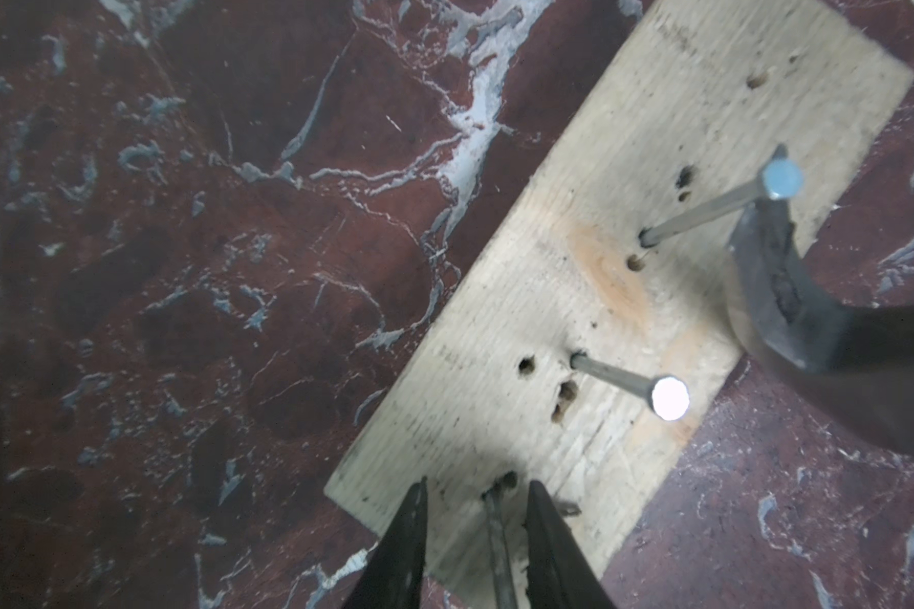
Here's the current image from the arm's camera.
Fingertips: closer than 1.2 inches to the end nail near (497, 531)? Yes.
